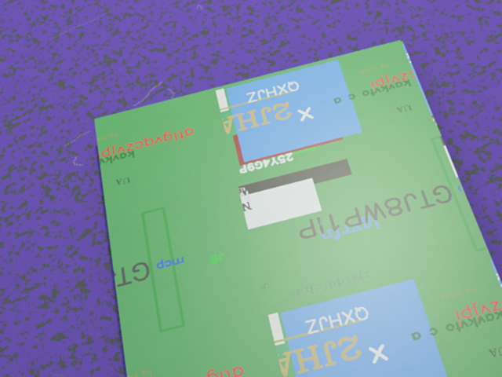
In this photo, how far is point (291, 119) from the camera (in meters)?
0.523

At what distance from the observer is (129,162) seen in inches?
20.63

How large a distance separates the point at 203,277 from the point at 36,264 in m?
0.086

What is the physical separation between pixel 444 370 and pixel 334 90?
0.159m

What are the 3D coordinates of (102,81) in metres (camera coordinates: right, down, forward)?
(-0.077, -0.056, 0.581)

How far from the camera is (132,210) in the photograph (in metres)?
0.505

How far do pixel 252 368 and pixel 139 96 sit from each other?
0.182m

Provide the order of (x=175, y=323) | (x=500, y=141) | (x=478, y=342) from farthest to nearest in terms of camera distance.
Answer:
(x=500, y=141), (x=175, y=323), (x=478, y=342)

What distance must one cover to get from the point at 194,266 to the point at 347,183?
7.8 cm

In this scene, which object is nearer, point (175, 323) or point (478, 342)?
point (478, 342)

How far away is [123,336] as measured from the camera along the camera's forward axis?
18.22 inches

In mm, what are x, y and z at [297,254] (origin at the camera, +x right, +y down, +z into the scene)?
(20, 28, 474)

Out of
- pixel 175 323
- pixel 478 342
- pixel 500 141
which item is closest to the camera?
pixel 478 342

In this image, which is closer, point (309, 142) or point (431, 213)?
point (431, 213)

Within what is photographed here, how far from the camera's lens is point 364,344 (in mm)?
441

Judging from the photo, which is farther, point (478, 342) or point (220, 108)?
point (220, 108)

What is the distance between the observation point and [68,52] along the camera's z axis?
1.967 feet

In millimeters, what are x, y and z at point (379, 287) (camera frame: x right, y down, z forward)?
(52, 40, 456)

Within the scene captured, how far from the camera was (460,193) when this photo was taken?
1.572ft

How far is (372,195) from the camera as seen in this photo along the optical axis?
0.487m

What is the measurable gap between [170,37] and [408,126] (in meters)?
0.152

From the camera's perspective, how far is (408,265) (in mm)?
461

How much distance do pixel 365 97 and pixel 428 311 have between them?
0.400 feet
